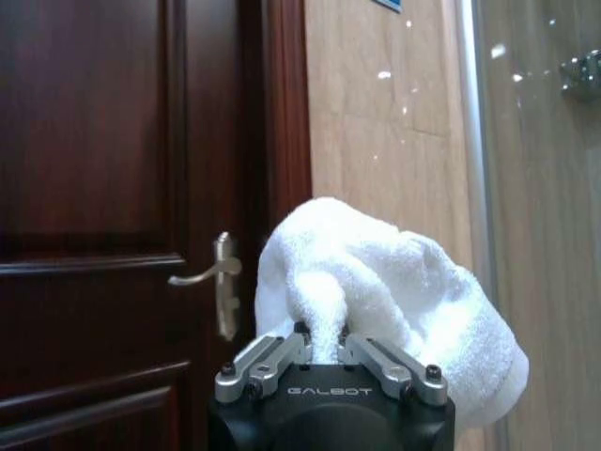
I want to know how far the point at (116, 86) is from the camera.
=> 50.9cm
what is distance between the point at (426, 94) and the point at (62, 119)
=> 72.6cm
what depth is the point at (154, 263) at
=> 51.8cm
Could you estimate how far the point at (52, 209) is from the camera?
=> 45.7cm
